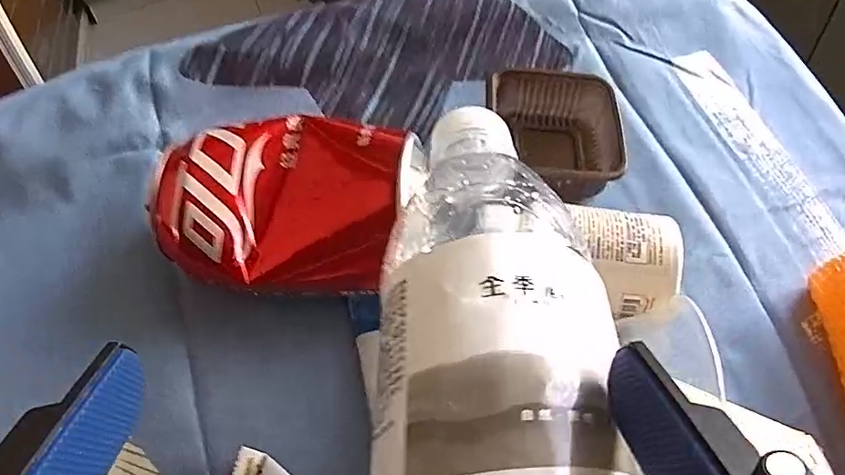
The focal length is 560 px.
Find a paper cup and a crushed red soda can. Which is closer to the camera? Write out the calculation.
Paper cup: pixel (631, 248), depth ≈ 19.8 cm
Crushed red soda can: pixel (280, 207), depth ≈ 22.0 cm
Compare the depths: 19.8 < 22.0
Closer: paper cup
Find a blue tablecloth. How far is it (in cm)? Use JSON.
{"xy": [15, 252], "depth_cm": 26.4}
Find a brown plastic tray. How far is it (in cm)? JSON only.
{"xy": [558, 125], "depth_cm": 29.2}
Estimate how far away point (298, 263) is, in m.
0.215
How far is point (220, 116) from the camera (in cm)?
29.9
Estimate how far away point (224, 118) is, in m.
0.299
